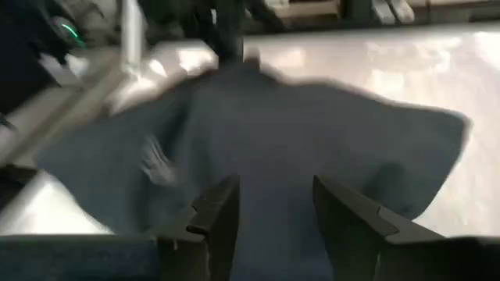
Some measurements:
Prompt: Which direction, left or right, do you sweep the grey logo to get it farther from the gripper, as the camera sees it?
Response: left

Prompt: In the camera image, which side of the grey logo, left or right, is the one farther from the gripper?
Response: left

